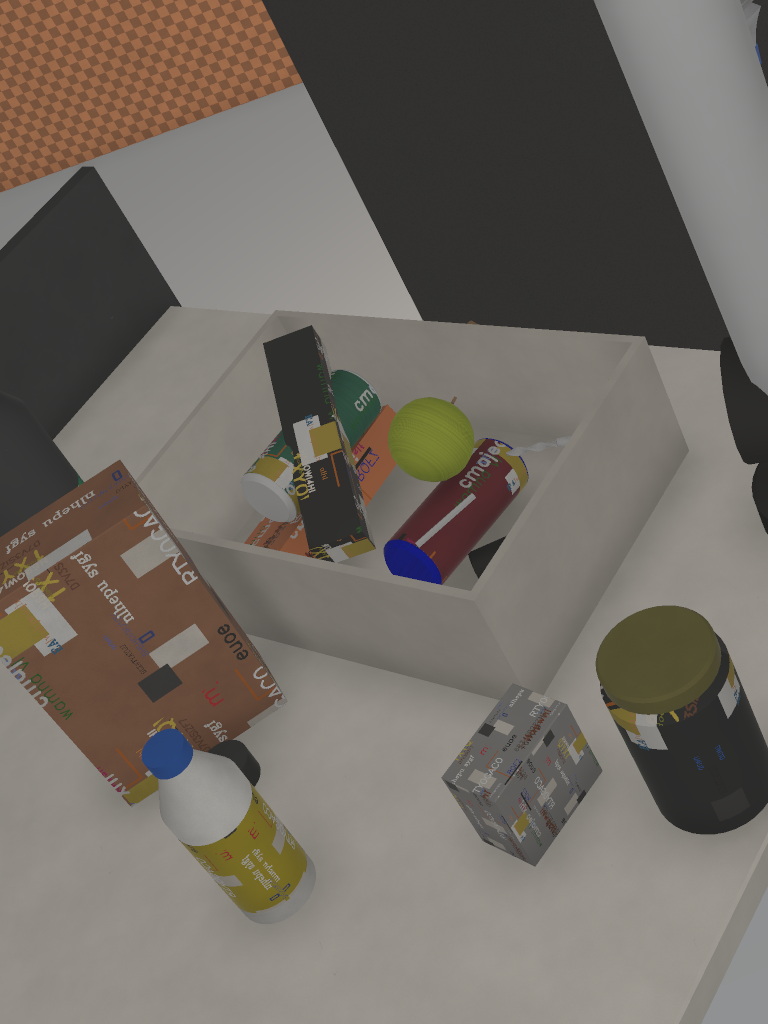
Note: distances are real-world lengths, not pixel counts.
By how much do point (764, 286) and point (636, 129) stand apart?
0.754m

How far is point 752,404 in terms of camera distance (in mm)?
1006

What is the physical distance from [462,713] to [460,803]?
0.126 meters

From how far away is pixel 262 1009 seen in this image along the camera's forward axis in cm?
100.4

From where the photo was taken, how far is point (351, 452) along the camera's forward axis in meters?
1.230

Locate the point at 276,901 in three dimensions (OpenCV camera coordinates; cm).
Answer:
(-7.2, 26.3, 103.5)

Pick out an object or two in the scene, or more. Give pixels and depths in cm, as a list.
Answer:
- box (318,447): 120.0 cm

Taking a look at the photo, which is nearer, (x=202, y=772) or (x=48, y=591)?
(x=202, y=772)

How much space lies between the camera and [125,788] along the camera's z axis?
1.170 m

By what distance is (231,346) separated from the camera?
159.7 centimetres

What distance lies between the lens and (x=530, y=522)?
1.051 meters

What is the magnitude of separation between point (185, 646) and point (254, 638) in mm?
142

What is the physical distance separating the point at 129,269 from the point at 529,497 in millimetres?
625

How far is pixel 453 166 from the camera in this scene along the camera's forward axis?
1.812 m

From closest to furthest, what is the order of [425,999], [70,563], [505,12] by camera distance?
[425,999] < [70,563] < [505,12]

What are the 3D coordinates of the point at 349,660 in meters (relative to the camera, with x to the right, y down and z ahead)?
(-0.027, 0.116, 1.198)

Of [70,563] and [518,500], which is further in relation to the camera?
[518,500]

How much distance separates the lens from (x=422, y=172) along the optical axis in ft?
6.069
